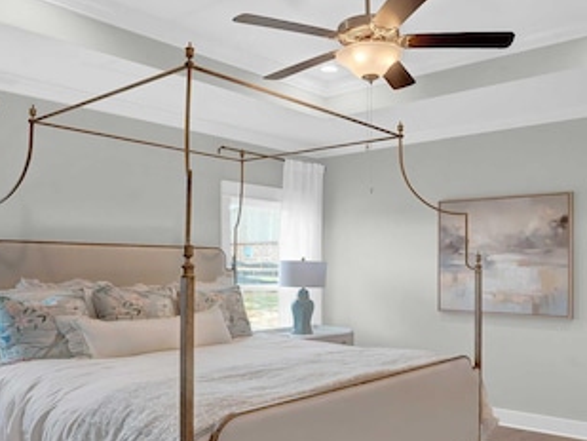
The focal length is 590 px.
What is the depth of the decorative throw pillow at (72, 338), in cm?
330.5
